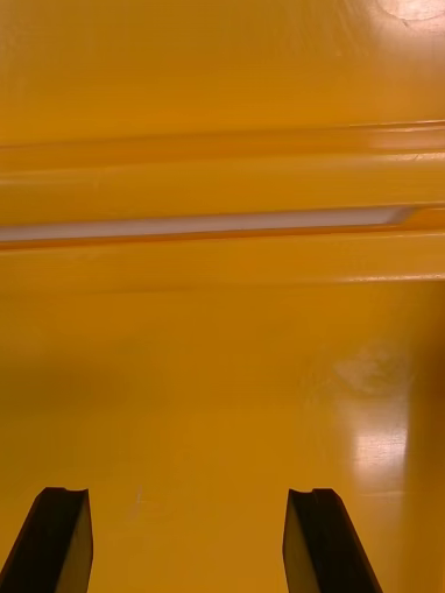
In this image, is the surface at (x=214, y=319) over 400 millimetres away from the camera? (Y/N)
N
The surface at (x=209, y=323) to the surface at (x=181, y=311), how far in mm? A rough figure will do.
about 14 millimetres
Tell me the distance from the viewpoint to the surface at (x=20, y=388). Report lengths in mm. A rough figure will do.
about 215 millimetres
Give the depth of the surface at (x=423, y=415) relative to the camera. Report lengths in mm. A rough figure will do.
about 231 millimetres
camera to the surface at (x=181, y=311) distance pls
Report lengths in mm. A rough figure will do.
about 205 millimetres
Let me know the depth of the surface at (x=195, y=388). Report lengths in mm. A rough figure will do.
about 219 millimetres
